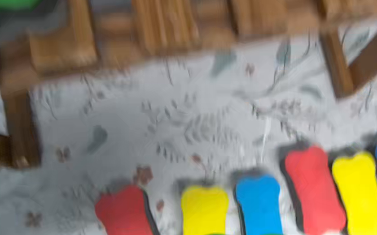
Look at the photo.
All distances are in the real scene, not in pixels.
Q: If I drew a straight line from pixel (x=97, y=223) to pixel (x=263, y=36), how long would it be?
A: ~20.1 cm
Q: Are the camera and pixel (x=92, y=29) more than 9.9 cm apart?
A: yes
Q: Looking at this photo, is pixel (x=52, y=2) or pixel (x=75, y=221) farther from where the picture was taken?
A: pixel (x=75, y=221)
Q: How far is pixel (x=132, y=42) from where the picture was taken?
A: ~14.2 cm
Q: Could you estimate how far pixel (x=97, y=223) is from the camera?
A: ~26.1 cm
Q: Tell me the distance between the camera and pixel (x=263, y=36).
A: ~13.9 cm
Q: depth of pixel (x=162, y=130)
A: ~27.7 cm
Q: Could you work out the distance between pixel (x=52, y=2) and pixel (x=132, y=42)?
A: ~3.0 cm
